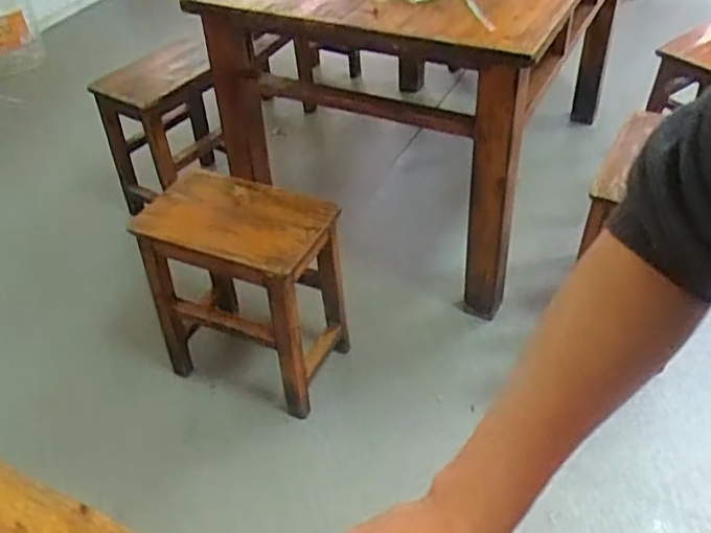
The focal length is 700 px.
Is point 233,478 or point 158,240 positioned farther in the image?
point 233,478

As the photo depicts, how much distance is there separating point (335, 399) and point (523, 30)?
36.08 inches

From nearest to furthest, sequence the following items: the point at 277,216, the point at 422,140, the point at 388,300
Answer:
the point at 277,216
the point at 388,300
the point at 422,140

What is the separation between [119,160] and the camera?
2079 millimetres

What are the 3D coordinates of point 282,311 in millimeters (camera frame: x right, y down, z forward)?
(-145, 91, 1396)

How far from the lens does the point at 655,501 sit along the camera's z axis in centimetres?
145.3

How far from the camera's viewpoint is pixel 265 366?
1707mm

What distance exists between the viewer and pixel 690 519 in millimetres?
1422

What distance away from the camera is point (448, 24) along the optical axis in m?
1.441

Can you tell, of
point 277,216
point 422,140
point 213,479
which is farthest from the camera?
point 422,140

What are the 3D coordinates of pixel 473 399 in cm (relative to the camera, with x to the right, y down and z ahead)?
(28.4, 32.2, 169.0)

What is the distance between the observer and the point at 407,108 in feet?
5.234

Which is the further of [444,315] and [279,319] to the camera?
[444,315]

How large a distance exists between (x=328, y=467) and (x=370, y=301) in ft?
1.411

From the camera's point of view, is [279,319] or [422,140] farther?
[422,140]

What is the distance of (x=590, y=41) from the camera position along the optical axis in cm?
231.1

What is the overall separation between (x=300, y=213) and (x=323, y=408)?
499mm

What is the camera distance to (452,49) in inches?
57.41

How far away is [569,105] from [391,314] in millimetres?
1215

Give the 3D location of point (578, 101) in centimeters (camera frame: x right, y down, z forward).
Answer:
(80.9, -59.7, 253.3)

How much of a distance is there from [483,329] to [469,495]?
1470mm

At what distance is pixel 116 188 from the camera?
7.154 feet

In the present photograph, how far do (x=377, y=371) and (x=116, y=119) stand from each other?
94.7cm
